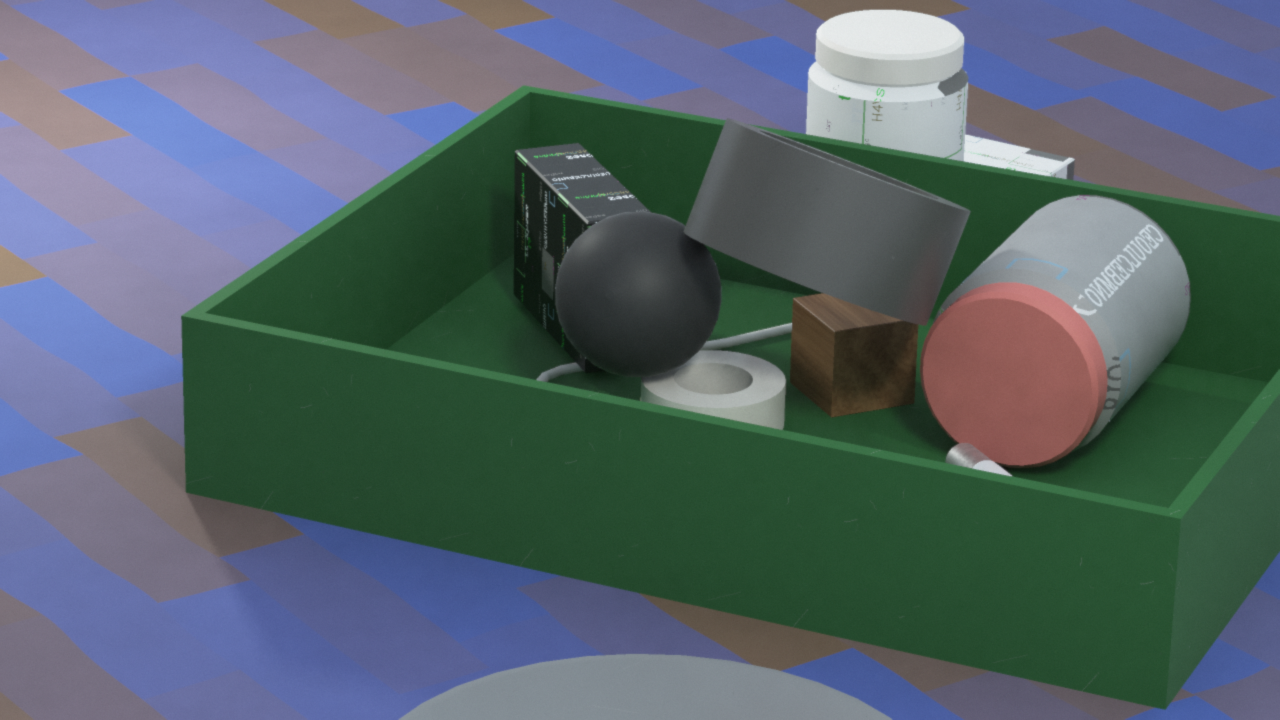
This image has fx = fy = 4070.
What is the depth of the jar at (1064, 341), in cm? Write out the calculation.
Actual span ≈ 7.9 cm
Endpoints: (984, 261), (1125, 402)
Span in pixels = √((1125 - 984)² + (402 - 261)²) = 199 px
Distance = focal length · actual span / span in pixels = 4070 · 7.9 / 199 = 161.6 cm
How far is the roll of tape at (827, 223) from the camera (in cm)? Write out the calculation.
Actual span ≈ 10.1 cm
Endpoints: (705, 176), (947, 269)
Span in pixels = √((947 - 705)² + (269 - 176)²) = 259 px
Distance = focal length · actual span / span in pixels = 4070 · 10.1 / 259 = 158.7 cm
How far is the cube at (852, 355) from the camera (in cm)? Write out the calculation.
Actual span ≈ 5.3 cm
Endpoints: (791, 354), (916, 358)
Span in pixels = √((916 - 791)² + (358 - 354)²) = 125 px
Distance = focal length · actual span / span in pixels = 4070 · 5.3 / 125 = 172.6 cm
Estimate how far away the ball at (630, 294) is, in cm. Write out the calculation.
Actual span ≈ 6.6 cm
Endpoints: (555, 294), (720, 294)
Span in pixels = 720 - 555 = 165 px
Distance = focal length · actual span / span in pixels = 4070 · 6.6 / 165 = 162.8 cm
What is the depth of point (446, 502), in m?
1.543
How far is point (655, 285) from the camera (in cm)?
160.3
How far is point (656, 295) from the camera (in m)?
1.603
